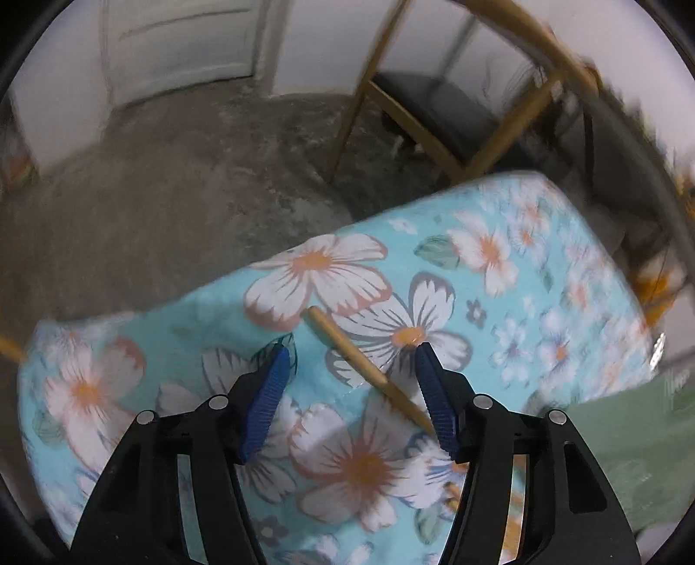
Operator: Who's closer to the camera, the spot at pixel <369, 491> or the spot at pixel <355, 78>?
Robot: The spot at pixel <369, 491>
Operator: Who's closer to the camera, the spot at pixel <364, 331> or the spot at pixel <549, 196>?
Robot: The spot at pixel <364, 331>
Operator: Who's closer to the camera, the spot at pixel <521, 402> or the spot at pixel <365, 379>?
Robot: The spot at pixel <365, 379>
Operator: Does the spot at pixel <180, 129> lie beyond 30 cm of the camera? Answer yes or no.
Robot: Yes
